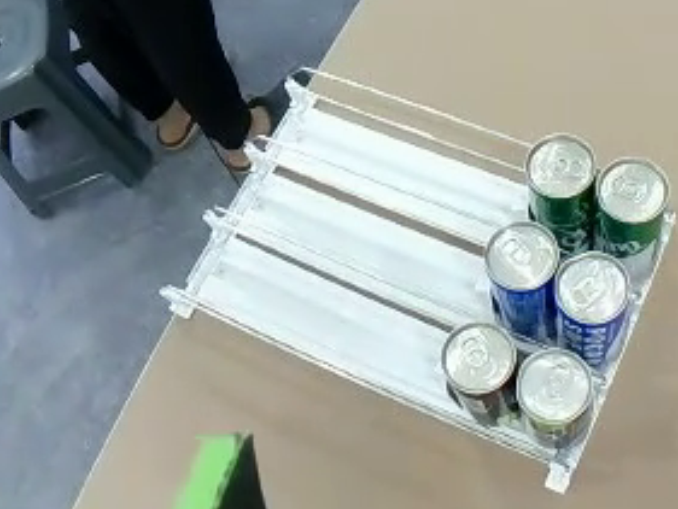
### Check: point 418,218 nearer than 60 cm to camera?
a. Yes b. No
b. No

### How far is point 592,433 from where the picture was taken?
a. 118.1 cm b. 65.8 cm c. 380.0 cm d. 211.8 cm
b. 65.8 cm

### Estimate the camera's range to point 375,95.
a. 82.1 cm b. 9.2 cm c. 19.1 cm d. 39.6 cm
a. 82.1 cm

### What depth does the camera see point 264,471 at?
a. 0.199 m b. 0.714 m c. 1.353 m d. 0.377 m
b. 0.714 m

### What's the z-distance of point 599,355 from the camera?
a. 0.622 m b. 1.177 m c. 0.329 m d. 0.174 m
a. 0.622 m

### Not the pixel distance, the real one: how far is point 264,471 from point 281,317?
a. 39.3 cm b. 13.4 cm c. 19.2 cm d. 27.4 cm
b. 13.4 cm

